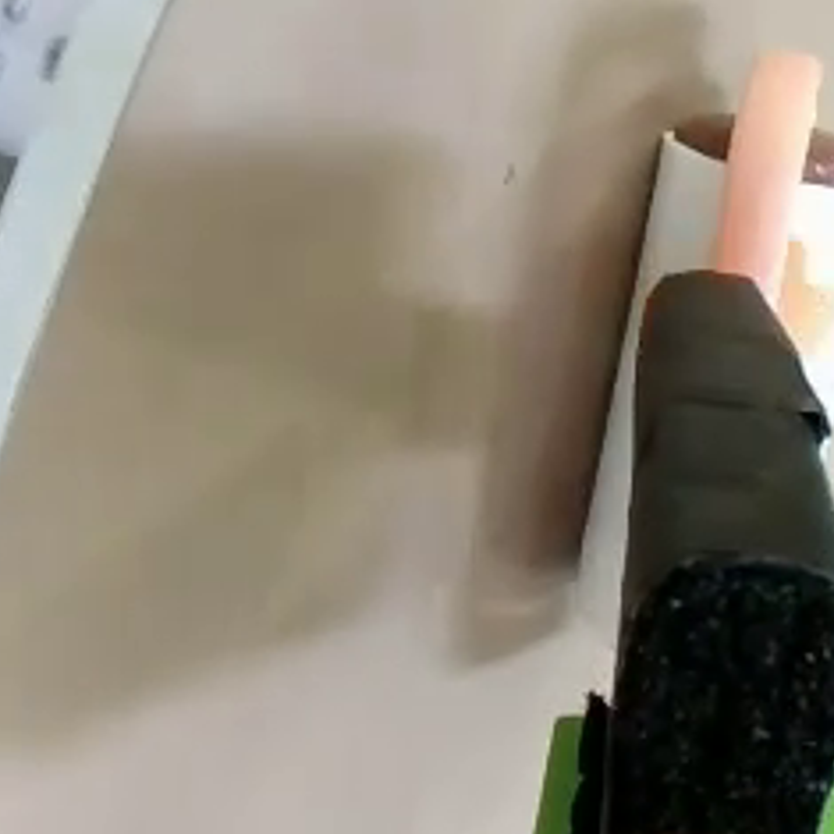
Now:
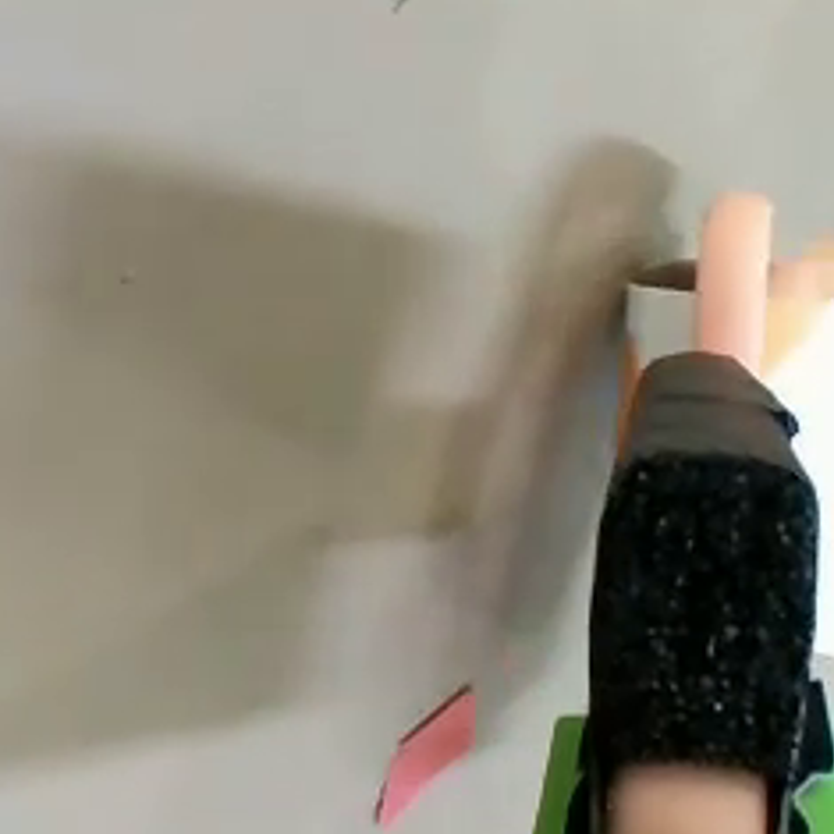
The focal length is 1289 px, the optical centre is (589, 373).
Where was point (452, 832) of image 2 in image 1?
hidden
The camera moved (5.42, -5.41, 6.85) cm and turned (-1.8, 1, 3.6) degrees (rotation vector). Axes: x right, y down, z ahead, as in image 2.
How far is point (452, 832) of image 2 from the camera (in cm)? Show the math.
Same point in image 1: hidden, so can't triangulate
Depth ≈ 28.0 cm
